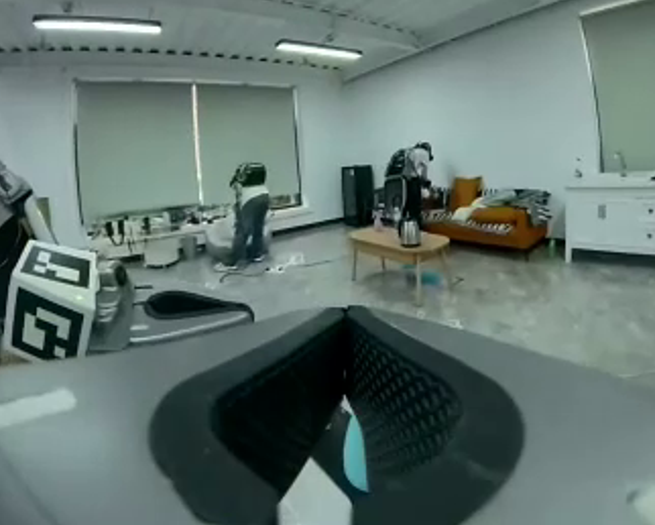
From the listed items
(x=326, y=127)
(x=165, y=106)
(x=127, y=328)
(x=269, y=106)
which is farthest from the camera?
(x=326, y=127)

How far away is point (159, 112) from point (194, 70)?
2.753ft

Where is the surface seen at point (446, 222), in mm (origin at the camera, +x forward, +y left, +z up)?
(3482, -1403, 423)

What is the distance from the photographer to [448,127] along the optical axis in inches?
149.64

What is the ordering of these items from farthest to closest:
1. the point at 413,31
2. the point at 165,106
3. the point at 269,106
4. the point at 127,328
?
1. the point at 269,106
2. the point at 165,106
3. the point at 413,31
4. the point at 127,328

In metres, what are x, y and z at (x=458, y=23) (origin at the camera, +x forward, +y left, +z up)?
(2.866, -1.675, 2.920)

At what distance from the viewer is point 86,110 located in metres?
3.409

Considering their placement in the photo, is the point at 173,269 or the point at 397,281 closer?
the point at 397,281

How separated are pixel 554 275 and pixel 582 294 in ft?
1.368

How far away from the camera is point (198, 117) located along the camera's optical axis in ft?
13.845

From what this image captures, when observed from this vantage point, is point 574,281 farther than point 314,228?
No

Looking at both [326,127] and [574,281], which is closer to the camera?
[574,281]

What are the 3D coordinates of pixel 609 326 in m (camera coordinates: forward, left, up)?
(1.660, -1.823, -0.560)

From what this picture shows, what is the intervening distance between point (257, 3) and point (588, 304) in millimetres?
3963

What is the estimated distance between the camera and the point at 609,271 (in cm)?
222.9

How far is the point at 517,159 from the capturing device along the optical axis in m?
3.210

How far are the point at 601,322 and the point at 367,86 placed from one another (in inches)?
188.53

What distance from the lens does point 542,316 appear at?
198.8 cm

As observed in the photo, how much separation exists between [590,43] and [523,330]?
307.8 centimetres

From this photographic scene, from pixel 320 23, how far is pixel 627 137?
11.812ft

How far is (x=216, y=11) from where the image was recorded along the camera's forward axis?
2.139 m

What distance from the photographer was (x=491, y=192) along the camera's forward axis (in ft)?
11.463

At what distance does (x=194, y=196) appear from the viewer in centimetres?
460.0
